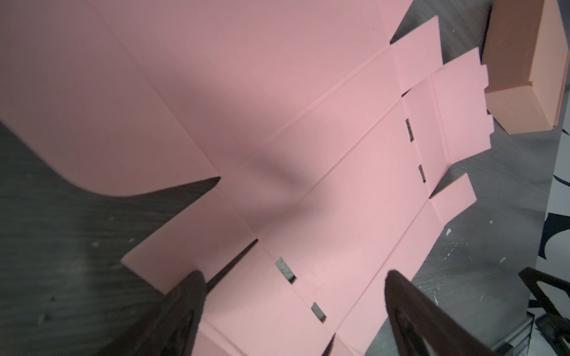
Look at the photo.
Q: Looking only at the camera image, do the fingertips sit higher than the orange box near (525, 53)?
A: no
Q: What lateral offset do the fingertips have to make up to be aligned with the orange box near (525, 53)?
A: 227 mm to the right
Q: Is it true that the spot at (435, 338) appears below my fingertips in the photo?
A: yes
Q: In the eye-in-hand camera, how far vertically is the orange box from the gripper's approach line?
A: 95 mm up
